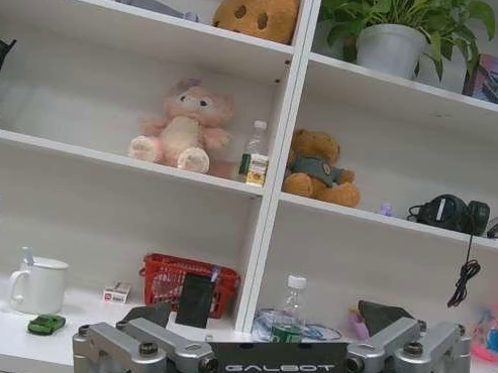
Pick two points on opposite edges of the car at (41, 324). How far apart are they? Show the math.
True size ≈ 6.4 cm
Opposite edges: (28, 324), (65, 324)
Size in pixels = 65 - 28 = 37 px
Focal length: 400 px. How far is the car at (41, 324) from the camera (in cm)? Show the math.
Distance = focal length * true size / size in pixels = 400 * 6.4 / 37 = 69.2 cm
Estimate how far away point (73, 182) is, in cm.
112.0
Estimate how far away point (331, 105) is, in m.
1.205
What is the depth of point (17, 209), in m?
1.105
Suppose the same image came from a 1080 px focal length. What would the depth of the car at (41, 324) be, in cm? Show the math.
Distance = focal length * true size / size in pixels = 1080 * 6.4 / 37 = 186.8 cm
